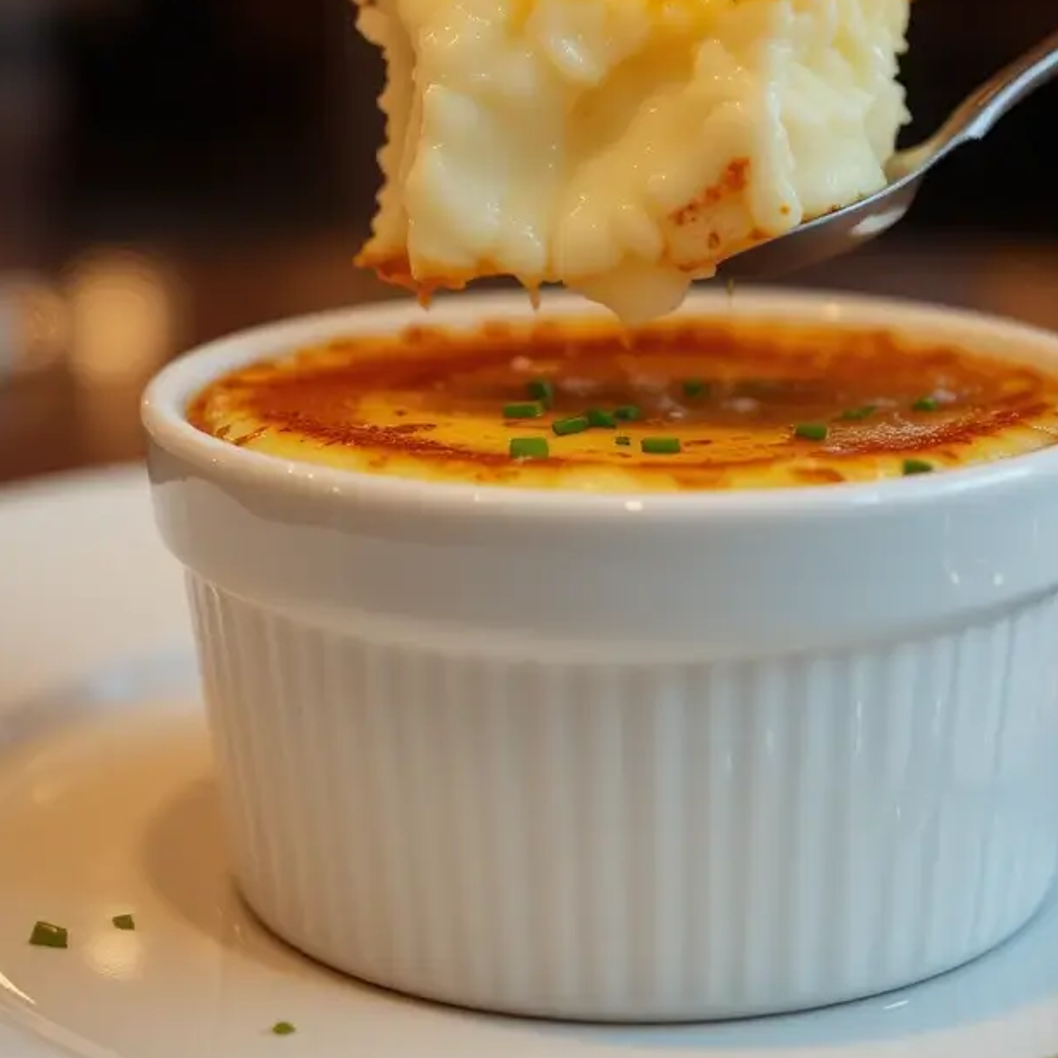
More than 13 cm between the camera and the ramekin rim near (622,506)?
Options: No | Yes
Yes

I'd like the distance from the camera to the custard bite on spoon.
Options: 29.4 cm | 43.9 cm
29.4 cm

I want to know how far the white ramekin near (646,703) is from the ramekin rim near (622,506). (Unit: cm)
1.9 cm

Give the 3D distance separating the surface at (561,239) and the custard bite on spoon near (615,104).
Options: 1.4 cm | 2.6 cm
1.4 cm

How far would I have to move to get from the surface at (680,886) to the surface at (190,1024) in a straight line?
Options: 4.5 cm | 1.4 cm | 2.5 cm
4.5 cm

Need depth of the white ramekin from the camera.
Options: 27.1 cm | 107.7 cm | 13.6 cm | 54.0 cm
27.1 cm

